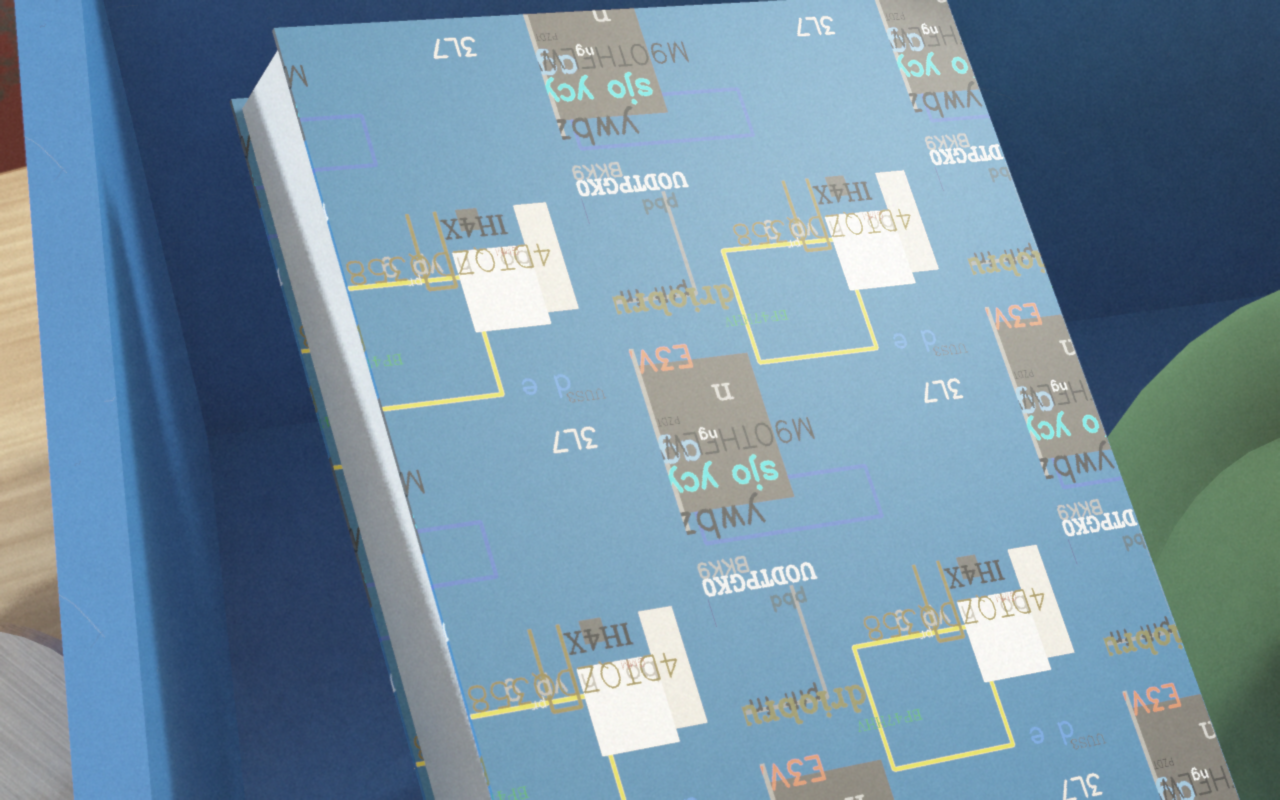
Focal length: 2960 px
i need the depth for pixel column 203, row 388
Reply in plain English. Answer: Around 68.9 centimetres.
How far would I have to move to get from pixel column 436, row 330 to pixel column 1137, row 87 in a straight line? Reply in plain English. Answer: roughly 22.0 centimetres
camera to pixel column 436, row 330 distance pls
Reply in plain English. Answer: About 48.1 centimetres from the camera.
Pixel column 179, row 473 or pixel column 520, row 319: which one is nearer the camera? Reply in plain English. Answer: Pretty sure it's pixel column 520, row 319.
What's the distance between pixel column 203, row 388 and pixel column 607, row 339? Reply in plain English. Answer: My estimate is 21.8 centimetres.
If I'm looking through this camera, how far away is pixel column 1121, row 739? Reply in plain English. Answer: That's 50.4 centimetres.
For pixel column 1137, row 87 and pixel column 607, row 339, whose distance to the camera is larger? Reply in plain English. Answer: Pixel column 1137, row 87 is the farther one.
